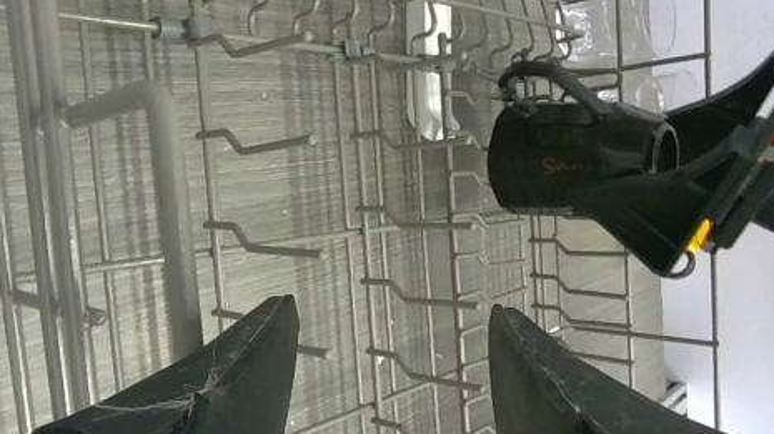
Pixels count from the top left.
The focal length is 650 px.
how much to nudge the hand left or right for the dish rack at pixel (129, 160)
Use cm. left by 13.3 centimeters
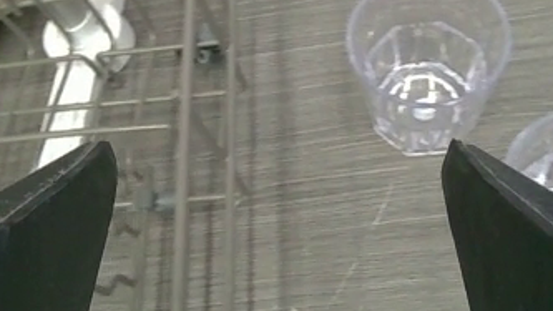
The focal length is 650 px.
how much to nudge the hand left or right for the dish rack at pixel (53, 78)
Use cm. left by 16.5 centimeters
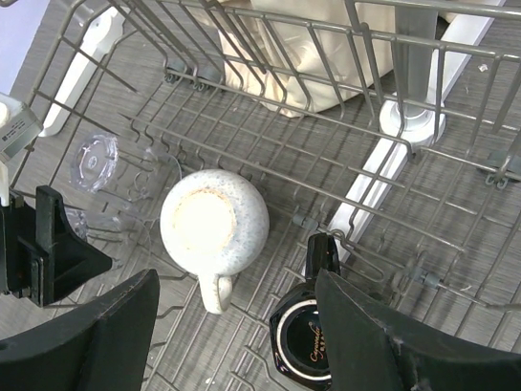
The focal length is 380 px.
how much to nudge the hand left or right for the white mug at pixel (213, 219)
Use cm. left by 2.0 centimeters
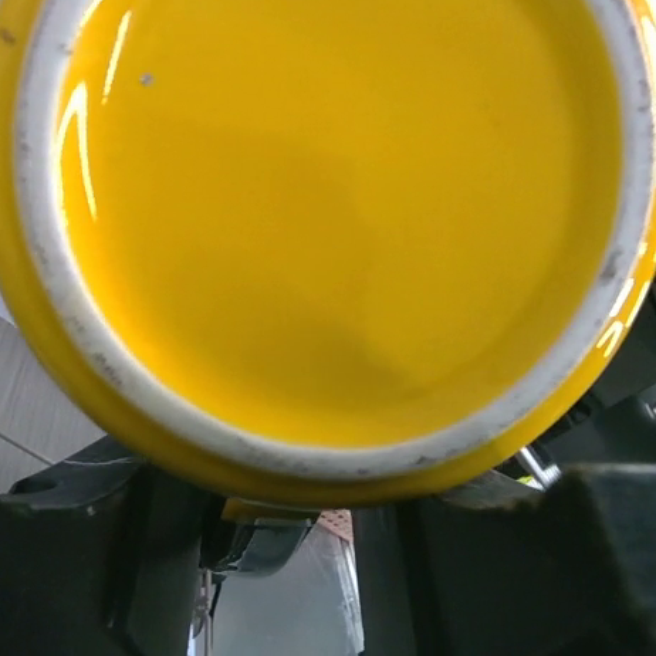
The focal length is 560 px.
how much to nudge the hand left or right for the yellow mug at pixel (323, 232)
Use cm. right by 0.7 centimeters
